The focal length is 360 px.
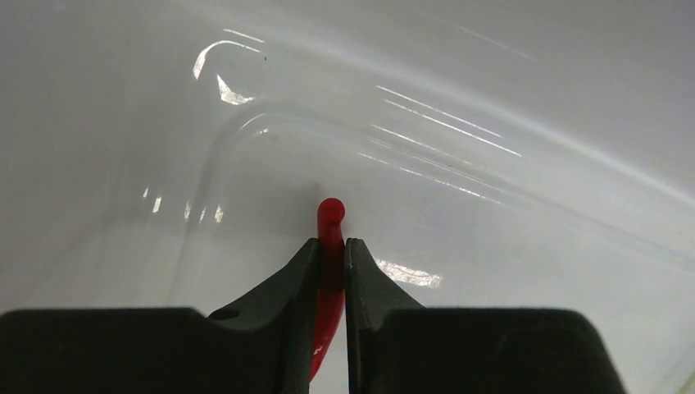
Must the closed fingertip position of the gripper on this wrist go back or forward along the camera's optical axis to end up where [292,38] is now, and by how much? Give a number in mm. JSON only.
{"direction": "back", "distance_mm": 23}

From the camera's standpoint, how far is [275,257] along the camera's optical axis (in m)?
0.16

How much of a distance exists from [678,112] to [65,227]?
272mm

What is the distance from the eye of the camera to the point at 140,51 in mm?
122

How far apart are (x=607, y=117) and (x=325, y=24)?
0.13 meters

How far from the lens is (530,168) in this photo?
0.527 ft

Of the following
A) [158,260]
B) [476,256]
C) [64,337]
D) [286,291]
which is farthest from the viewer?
[476,256]

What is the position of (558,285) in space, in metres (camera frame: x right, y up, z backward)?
(0.111, -0.045, -0.188)

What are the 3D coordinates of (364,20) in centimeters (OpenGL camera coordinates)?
(0.5, 6.7, -13.0)

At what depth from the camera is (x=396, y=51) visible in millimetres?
135

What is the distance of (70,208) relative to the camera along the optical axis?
13.8 centimetres

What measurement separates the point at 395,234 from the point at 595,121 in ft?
0.34

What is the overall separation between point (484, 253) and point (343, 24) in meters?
0.12

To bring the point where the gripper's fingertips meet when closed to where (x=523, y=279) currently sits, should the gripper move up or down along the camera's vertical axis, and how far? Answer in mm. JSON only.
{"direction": "down", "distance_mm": 22}

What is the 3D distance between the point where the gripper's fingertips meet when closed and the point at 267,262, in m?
0.03

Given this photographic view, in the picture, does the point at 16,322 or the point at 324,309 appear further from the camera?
the point at 324,309

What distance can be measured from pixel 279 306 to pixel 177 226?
0.09 metres

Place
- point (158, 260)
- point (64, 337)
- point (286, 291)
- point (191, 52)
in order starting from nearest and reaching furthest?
point (64, 337)
point (286, 291)
point (191, 52)
point (158, 260)

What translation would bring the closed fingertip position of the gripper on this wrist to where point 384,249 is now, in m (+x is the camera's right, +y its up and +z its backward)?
(0.023, -0.004, -0.016)

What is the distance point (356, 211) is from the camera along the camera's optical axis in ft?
0.51

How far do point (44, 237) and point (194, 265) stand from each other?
0.06 m

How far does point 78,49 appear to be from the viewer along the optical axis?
0.12 m

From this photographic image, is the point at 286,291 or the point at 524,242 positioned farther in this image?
the point at 524,242

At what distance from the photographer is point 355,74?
134 mm

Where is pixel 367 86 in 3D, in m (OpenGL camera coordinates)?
(0.007, 0.044, -0.137)

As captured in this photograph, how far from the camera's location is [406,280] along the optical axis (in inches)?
6.81

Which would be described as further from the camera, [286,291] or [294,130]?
[294,130]
